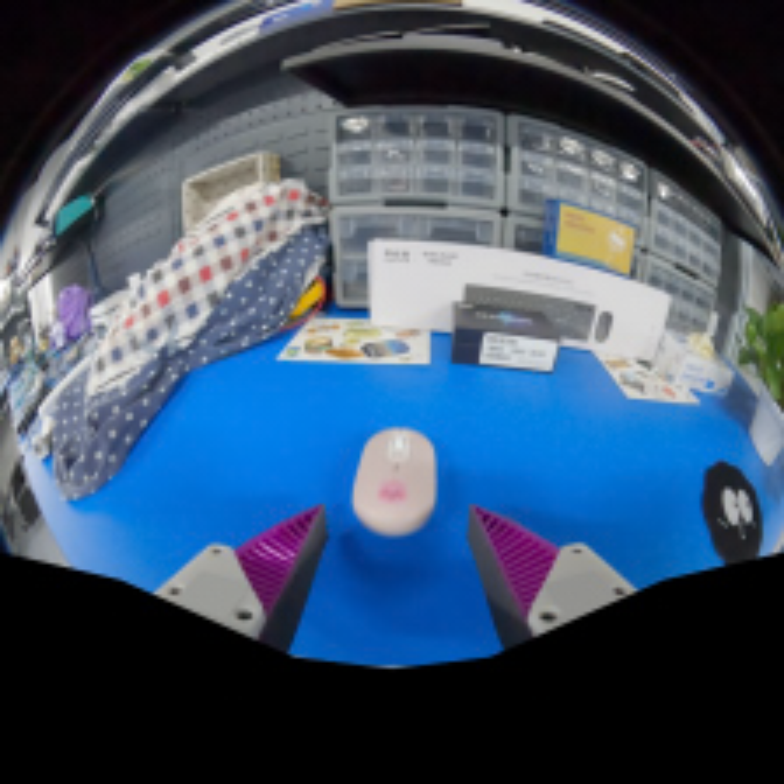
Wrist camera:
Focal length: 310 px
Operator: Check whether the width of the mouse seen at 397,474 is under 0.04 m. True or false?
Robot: False
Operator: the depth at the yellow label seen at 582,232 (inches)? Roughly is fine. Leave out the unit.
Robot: 13
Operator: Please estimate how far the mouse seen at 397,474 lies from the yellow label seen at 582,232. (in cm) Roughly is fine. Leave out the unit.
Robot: 42
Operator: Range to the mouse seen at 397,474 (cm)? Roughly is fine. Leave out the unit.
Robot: 21
